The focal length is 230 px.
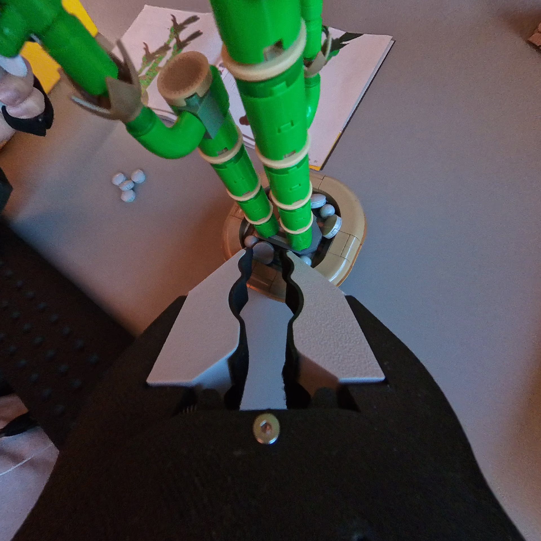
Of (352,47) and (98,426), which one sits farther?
(352,47)

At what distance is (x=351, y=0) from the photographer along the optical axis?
27.2 cm

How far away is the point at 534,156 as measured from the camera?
186 millimetres

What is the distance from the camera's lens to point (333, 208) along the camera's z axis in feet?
0.50

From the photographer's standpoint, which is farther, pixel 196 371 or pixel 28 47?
pixel 28 47

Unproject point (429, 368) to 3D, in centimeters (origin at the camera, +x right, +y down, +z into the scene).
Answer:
(11.4, 7.1, 16.3)

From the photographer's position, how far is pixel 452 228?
0.605ft

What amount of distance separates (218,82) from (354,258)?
117 millimetres

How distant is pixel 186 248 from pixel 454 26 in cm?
35.7

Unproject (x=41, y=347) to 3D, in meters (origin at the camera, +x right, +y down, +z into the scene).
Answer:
(-0.209, 0.070, 0.207)

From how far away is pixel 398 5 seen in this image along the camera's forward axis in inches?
10.09

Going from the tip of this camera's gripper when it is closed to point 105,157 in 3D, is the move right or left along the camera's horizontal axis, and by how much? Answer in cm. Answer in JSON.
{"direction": "left", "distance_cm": 20.6}

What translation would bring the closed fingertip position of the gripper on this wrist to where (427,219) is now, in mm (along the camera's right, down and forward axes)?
(133, -29, 37)

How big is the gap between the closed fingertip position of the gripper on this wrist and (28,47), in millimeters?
459

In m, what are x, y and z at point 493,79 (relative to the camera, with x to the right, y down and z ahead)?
(0.207, -0.177, 0.211)

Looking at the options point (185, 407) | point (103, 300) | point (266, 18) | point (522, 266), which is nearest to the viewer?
point (266, 18)

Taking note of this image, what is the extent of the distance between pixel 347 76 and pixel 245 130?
123mm

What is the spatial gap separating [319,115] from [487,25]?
185 millimetres

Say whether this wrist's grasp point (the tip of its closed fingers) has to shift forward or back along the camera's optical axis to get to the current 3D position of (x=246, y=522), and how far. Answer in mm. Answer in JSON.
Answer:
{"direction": "back", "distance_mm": 115}

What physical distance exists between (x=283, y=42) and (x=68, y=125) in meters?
0.43

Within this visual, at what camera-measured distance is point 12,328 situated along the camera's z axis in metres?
0.22

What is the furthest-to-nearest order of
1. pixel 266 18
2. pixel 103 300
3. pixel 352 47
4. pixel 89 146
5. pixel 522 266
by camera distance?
pixel 89 146
pixel 352 47
pixel 103 300
pixel 522 266
pixel 266 18

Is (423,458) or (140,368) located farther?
(140,368)

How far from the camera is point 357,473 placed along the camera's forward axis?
0.143 ft

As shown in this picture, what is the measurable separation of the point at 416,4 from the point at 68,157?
0.46m

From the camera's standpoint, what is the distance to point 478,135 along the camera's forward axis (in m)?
0.20

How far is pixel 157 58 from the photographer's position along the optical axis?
0.32 metres
